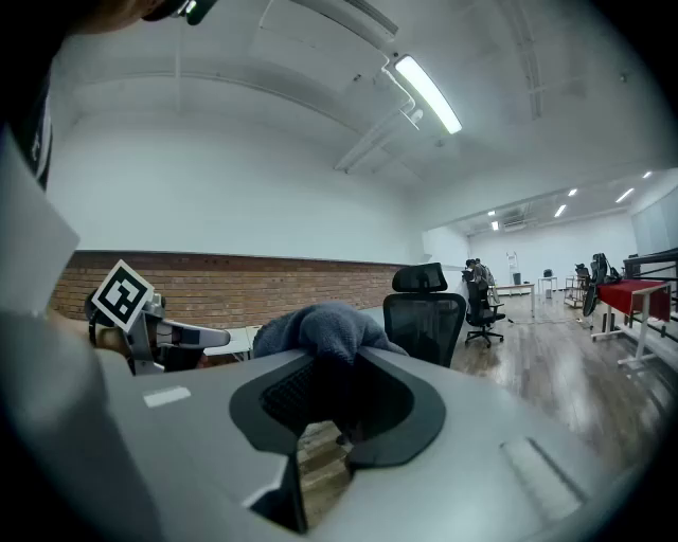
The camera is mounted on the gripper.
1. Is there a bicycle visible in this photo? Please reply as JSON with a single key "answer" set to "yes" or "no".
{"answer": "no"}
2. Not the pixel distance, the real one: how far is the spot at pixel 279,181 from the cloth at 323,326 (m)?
The cloth at 323,326 lies at a distance from the spot at pixel 279,181 of about 2.01 metres.
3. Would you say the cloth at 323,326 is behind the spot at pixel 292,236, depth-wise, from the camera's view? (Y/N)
N
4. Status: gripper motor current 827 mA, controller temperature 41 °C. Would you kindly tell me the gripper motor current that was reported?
The reported gripper motor current is 827 mA.
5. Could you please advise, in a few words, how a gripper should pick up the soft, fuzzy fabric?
Pinch a fold, then lift gently.
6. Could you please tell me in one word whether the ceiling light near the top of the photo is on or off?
On
